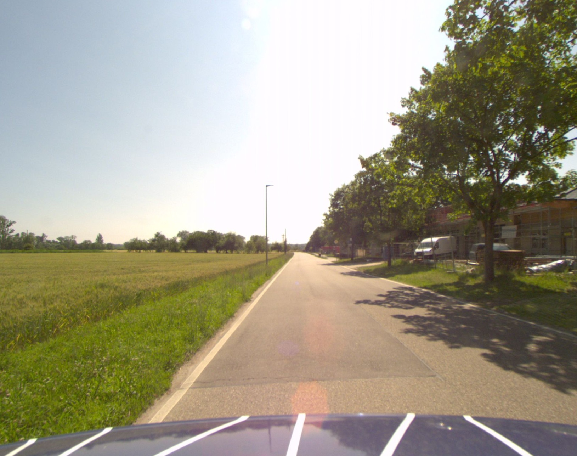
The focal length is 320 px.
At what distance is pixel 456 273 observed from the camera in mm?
14799

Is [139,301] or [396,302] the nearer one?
[139,301]

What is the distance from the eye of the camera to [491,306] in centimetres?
894

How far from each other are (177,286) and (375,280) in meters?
10.2

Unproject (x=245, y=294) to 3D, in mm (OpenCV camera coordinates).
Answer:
(-1393, 2238, 10602)

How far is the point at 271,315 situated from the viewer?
8.26 meters

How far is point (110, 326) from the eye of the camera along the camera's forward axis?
7.02 m

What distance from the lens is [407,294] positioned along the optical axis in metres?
11.4

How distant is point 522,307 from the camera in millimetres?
8418

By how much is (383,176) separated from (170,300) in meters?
9.65

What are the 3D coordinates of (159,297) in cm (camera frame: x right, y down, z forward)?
(-397, 217, 1003)

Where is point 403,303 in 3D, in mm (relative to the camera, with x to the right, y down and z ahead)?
(3460, 2270, 9323)

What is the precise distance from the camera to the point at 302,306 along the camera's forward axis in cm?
926

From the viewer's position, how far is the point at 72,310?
22.6ft

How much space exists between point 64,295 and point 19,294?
1.74 metres

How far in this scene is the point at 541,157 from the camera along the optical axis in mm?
11512

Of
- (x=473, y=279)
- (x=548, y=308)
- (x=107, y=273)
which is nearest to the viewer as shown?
(x=548, y=308)

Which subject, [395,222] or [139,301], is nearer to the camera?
[139,301]

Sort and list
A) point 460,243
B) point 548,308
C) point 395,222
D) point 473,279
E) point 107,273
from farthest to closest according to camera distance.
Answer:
point 460,243 → point 395,222 → point 107,273 → point 473,279 → point 548,308

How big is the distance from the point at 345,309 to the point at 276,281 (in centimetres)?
912

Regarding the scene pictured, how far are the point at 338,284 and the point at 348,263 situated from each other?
20.3 meters

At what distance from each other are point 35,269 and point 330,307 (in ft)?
79.5

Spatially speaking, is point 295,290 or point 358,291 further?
point 295,290
